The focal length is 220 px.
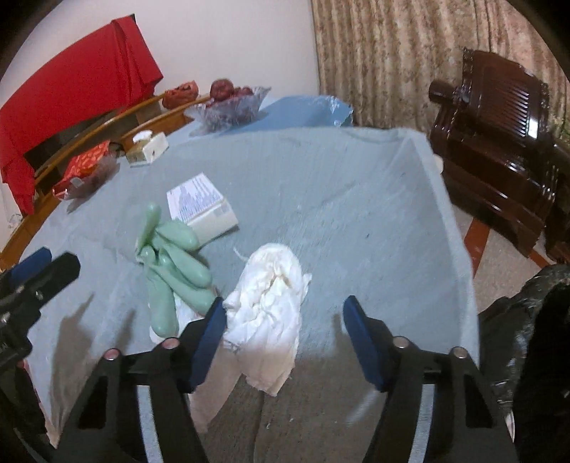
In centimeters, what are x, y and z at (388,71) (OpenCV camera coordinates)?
(90.9, -151.9, 133.1)

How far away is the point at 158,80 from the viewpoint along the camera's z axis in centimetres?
87.8

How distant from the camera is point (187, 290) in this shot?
0.404ft

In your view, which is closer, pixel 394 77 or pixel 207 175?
pixel 207 175

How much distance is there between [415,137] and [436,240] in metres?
0.209

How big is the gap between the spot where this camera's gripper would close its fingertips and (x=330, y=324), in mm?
34

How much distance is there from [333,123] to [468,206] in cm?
87.8

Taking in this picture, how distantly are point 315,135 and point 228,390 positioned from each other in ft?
1.175

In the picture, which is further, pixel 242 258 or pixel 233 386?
pixel 242 258

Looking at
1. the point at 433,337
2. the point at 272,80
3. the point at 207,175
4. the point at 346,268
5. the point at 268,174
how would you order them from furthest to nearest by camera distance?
the point at 272,80 → the point at 207,175 → the point at 268,174 → the point at 346,268 → the point at 433,337

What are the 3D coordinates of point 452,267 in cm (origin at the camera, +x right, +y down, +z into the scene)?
(12.0, 1.7, 12.3)

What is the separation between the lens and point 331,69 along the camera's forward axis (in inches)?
67.90

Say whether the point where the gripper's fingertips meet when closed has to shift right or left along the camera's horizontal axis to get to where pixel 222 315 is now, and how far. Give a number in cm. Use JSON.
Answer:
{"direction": "left", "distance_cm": 3.4}

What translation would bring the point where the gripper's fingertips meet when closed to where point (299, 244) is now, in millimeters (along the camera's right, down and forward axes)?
(11, -35, 60)

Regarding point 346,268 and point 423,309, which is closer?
point 423,309

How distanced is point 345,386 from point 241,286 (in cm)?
8.6

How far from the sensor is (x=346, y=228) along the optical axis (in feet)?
0.635

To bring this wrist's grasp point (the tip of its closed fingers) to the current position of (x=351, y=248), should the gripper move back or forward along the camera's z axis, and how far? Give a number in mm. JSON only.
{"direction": "forward", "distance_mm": 48}

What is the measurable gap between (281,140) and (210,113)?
0.929 feet

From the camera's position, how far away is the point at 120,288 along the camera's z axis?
0.602 feet

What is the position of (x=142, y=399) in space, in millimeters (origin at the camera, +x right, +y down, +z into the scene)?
(-106, 116, 104)

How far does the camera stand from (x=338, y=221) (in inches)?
7.94

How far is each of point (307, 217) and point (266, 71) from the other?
2.042 metres

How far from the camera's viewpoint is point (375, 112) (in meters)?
1.714

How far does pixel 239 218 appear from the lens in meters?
0.228

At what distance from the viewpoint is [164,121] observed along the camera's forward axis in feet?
3.245

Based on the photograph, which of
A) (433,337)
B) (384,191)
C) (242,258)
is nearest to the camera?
(433,337)
